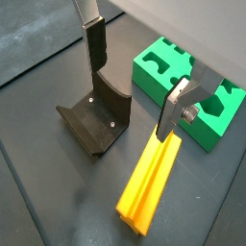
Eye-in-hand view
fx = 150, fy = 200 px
Question: From the fixture at (96, 115), how far is the board at (154, 86)?
a) 7.7 centimeters b) 14.5 centimeters c) 27.3 centimeters
Answer: b

Question: How much distance separates the camera from the spot at (205, 140)?
a) 7.4 centimeters b) 30.9 centimeters c) 15.1 centimeters d) 63.3 centimeters
Answer: b

Question: Of the spot at (108, 51) and the board at (154, 86), which one is farther from the camera?
a) the board at (154, 86) b) the spot at (108, 51)
Answer: b

Question: camera to the fixture at (96, 115) distance pls
a) 24.1 centimeters b) 34.6 centimeters
Answer: b

Question: Estimate the distance from the camera to the spot at (143, 136).
a) 15.8 centimeters b) 33.4 centimeters
Answer: b

Question: Find the distance between the spot at (108, 51) and the spot at (174, 224).
a) 38.8 centimeters b) 285.7 centimeters c) 146.9 centimeters d) 75.5 centimeters
Answer: a

